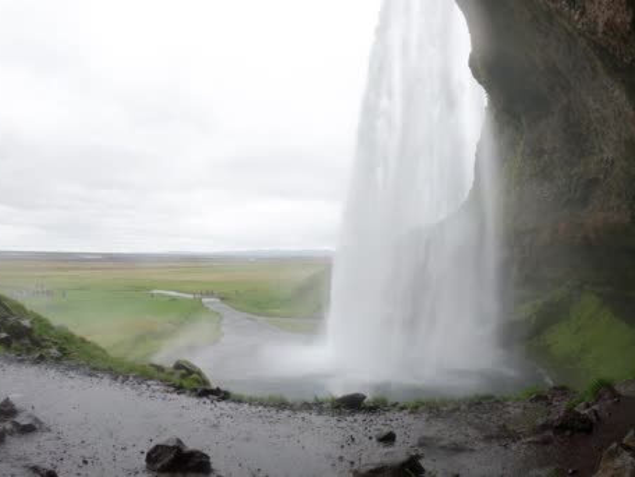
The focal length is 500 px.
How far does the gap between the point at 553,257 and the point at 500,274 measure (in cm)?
568

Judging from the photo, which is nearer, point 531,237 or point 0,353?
point 0,353

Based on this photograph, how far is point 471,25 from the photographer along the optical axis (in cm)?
2882

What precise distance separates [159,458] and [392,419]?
7.11m

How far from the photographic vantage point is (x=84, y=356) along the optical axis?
77.6 feet

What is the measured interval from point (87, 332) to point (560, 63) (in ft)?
134

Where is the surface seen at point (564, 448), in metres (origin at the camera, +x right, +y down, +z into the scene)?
(5.48, 4.65, 10.90)

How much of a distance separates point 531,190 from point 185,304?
45.1m

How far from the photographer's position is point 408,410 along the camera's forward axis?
1618 cm

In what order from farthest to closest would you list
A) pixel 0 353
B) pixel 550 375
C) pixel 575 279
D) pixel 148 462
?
pixel 575 279 > pixel 550 375 > pixel 0 353 > pixel 148 462

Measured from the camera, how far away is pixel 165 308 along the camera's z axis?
58684 millimetres

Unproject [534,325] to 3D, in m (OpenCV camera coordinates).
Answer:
(13.93, 5.60, 31.70)

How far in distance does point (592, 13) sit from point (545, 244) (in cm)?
1795

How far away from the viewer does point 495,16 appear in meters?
24.3

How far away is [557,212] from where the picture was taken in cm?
2965

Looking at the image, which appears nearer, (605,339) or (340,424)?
(340,424)

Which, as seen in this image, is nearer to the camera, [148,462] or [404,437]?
[148,462]

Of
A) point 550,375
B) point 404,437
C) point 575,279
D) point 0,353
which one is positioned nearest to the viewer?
point 404,437

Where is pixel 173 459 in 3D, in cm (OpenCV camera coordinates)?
(-306, 470, 1077)

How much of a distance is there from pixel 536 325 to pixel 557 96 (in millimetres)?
14223

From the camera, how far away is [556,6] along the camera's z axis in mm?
17776

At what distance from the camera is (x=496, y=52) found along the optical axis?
27021mm

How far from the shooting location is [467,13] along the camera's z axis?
2795cm
